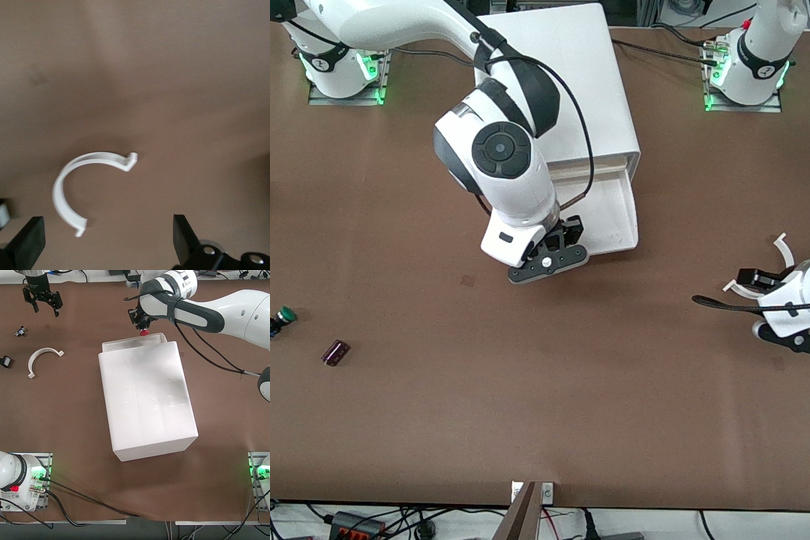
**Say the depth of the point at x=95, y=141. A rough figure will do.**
Around 14 in

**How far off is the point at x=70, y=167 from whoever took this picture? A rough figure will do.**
Around 14 in

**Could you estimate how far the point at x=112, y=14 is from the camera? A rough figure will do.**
Around 11 in

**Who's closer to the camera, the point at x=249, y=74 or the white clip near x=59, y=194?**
The point at x=249, y=74

